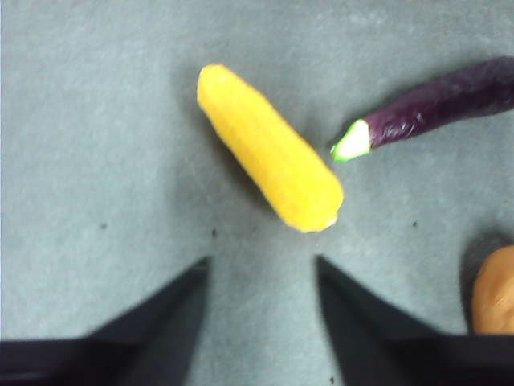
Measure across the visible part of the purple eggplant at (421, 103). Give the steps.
Physical size: about 3.3 cm
Opposite edges: (416, 86), (430, 129)
Size in the image = sqrt((430 - 416)^2 + (129 - 86)^2) = 45 px
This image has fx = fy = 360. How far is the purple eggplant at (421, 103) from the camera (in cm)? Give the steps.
Distance = focal length * physical size / size in the image = 360 * 3.3 / 45 = 26.4 cm
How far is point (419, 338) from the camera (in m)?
0.073
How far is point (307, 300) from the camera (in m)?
0.253
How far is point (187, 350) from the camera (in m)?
0.106
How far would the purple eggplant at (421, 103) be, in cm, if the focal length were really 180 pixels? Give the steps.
Distance = focal length * physical size / size in the image = 180 * 3.3 / 45 = 13.2 cm
